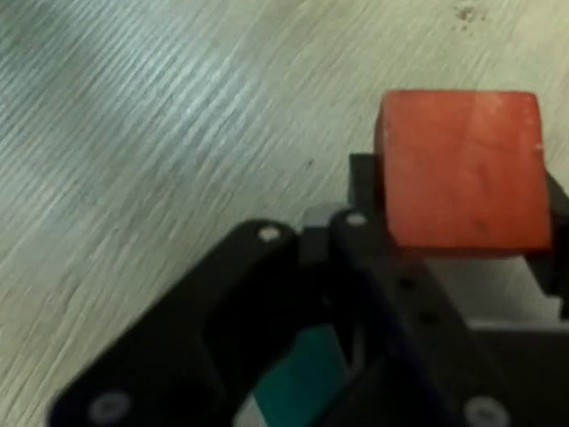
<question>Does a 50 millimeters opening suffice to grasp the orange block across its width?</question>
<answer>yes</answer>
